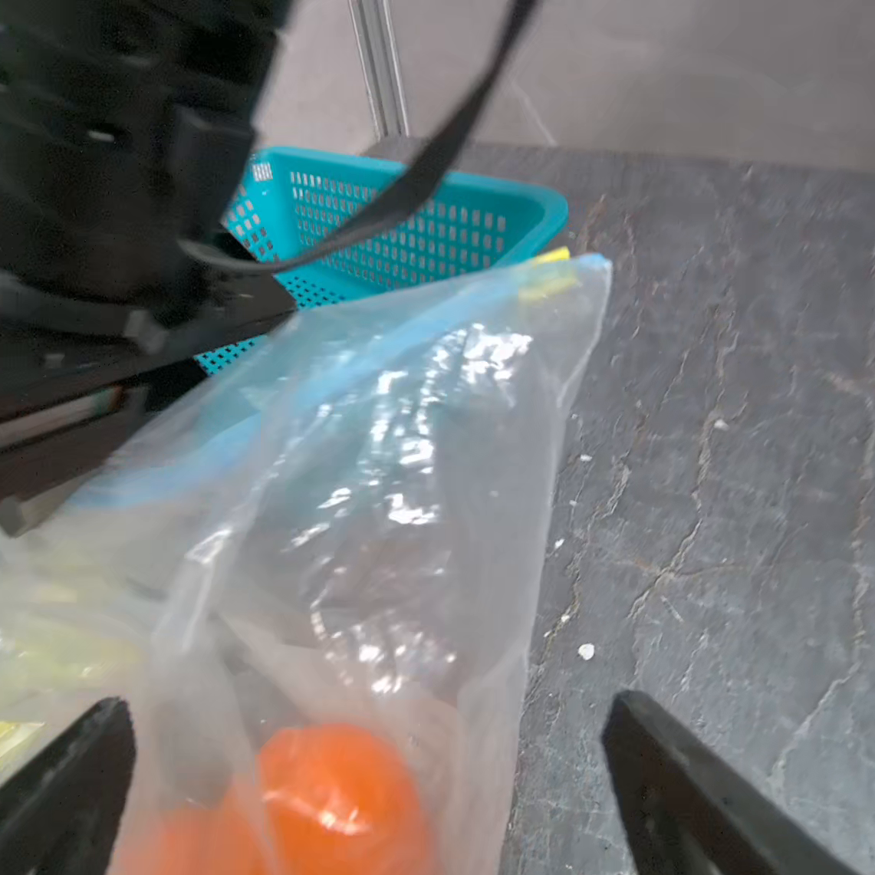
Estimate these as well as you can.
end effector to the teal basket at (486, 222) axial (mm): 321
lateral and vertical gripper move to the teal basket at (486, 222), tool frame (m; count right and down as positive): [0.081, -0.054]
